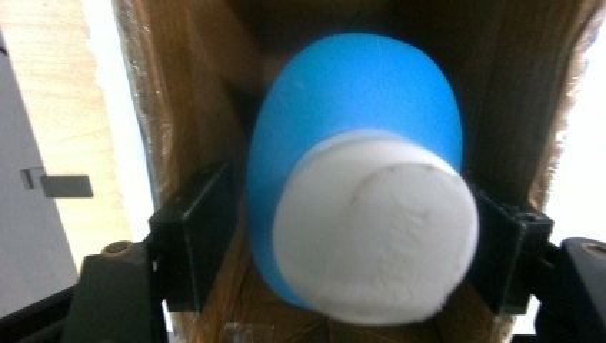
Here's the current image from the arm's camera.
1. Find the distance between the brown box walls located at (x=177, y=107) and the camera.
83 mm
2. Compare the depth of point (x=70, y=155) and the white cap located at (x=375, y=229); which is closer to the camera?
The white cap located at (x=375, y=229)
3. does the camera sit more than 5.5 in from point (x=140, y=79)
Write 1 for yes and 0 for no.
0
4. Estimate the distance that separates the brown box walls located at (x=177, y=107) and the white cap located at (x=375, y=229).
60 mm
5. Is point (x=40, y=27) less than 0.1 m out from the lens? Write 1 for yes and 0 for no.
0
